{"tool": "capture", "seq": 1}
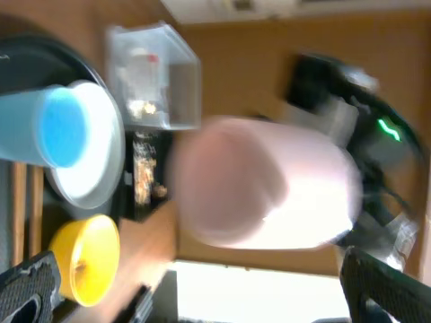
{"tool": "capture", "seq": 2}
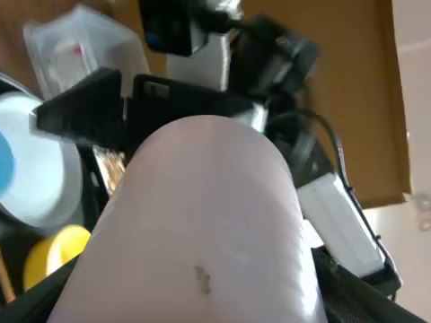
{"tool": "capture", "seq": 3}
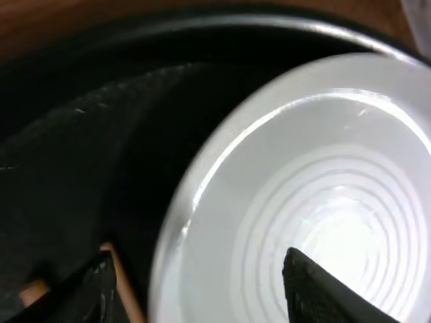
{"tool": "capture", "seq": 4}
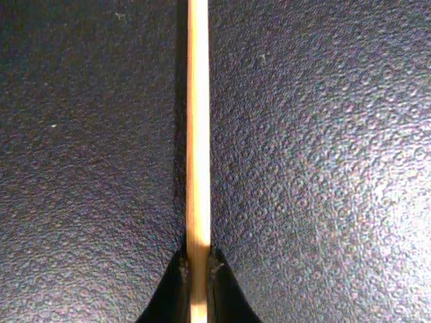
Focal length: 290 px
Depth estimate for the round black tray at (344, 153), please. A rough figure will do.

about 9 centimeters

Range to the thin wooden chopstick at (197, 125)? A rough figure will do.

about 9 centimeters

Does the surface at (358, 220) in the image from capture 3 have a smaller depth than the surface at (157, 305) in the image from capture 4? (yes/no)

no

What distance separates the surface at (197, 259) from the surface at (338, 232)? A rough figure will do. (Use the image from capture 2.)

about 34 centimeters

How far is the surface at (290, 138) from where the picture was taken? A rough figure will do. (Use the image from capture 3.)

about 14 centimeters

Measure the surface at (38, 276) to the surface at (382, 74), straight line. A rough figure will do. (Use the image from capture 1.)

about 98 centimeters

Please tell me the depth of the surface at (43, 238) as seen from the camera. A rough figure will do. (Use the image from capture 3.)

about 11 centimeters

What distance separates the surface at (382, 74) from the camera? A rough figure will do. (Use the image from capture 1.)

about 85 centimeters

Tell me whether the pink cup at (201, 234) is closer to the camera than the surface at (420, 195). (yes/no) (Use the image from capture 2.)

yes

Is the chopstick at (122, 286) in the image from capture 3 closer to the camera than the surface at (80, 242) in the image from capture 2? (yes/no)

yes

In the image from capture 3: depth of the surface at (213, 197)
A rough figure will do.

about 13 centimeters

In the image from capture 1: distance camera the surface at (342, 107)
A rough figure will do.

about 26 centimeters

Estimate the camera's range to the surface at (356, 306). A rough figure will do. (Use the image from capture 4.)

about 10 centimeters

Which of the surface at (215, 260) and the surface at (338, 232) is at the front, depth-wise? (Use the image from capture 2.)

the surface at (215, 260)

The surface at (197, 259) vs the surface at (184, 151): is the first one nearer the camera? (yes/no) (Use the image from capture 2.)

yes

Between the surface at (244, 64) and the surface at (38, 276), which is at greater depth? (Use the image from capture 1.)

the surface at (244, 64)

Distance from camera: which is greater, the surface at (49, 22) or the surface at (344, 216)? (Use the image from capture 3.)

the surface at (344, 216)

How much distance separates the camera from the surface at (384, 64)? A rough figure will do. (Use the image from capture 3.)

about 13 centimeters

